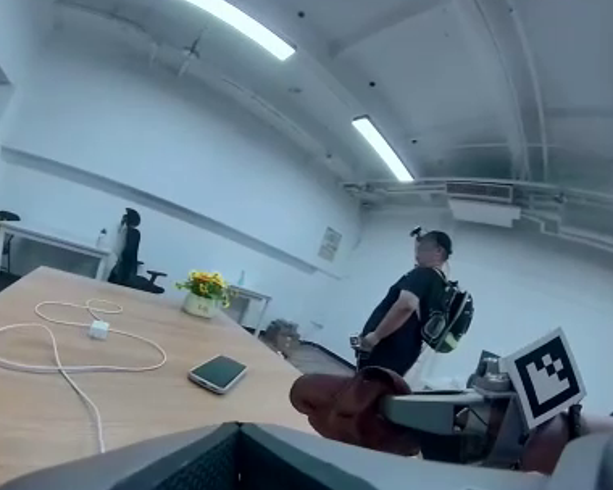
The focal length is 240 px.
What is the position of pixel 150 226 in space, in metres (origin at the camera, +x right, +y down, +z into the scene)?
(-1.853, -0.308, 2.617)

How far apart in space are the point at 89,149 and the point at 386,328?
326.0 centimetres

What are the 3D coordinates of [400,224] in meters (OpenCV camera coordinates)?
(1.707, -0.395, 4.604)

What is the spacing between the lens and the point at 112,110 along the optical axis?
2.140 meters

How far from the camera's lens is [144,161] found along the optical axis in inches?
96.71

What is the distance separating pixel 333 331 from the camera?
14.725 feet

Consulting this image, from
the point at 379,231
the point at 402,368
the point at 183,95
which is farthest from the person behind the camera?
the point at 379,231

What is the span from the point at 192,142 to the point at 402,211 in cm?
368.4

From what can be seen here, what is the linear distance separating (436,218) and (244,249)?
321.6cm

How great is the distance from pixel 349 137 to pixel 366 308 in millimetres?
2757

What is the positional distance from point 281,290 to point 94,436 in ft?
12.981

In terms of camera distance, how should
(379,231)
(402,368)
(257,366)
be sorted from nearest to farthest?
(257,366) < (402,368) < (379,231)

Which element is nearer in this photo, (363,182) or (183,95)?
(183,95)

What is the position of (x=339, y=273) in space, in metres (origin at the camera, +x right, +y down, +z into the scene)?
(0.657, 0.540, 4.915)

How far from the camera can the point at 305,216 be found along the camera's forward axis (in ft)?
13.701

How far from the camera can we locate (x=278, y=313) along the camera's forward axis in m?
4.052

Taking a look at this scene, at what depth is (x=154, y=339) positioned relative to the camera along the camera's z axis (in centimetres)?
45.2

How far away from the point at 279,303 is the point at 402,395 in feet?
12.986

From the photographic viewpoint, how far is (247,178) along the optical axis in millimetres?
3390

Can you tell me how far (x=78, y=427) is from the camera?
13.2 cm

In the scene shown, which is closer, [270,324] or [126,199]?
[126,199]

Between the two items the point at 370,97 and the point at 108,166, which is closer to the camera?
the point at 108,166

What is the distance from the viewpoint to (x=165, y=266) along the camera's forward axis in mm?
2758
